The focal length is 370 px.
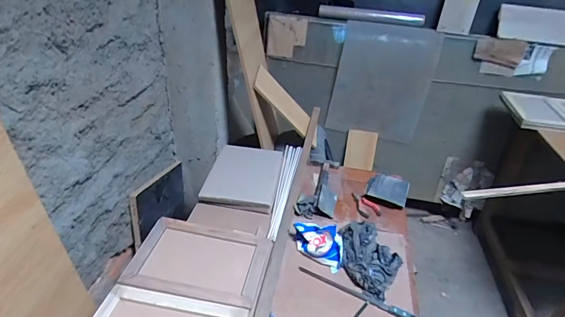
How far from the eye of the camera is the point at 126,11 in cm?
109.0

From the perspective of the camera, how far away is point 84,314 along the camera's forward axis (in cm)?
96.1

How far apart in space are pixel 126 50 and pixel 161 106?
28.8cm

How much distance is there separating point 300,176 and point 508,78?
141.8cm

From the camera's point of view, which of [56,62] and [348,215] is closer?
[56,62]

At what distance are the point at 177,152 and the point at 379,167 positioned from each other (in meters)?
1.191

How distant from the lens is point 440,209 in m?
2.236

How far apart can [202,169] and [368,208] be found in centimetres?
75.7

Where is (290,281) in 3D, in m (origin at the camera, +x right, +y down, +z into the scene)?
(0.018, 0.288, 0.859)

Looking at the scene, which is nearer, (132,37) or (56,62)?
(56,62)

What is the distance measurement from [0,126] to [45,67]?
0.625 feet

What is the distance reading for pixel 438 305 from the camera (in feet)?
5.457

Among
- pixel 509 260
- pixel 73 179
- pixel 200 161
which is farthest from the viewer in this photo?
pixel 509 260

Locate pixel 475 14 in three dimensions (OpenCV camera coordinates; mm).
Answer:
(1064, -791, 2012)

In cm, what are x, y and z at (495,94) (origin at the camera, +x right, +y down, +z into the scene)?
(112.3, -33.7, 193.2)

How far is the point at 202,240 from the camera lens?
93.1 centimetres

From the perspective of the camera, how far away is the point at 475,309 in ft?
5.624

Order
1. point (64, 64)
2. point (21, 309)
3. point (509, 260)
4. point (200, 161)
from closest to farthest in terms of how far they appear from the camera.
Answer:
point (21, 309), point (64, 64), point (200, 161), point (509, 260)

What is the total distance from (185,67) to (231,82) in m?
0.676

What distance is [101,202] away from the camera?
1108 mm

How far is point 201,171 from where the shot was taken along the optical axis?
1564 millimetres

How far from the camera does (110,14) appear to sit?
1.018m

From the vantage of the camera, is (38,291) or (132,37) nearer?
(38,291)
